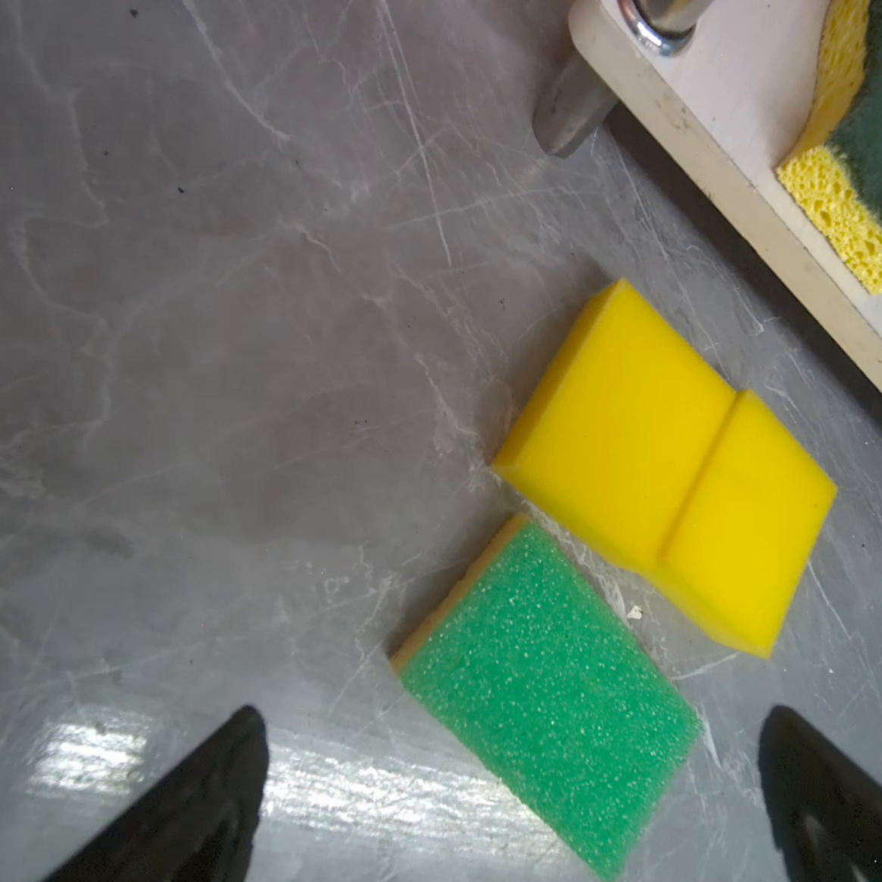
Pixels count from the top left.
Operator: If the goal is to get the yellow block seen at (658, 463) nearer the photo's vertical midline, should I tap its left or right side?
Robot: right
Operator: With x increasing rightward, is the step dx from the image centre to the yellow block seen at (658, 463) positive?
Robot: yes
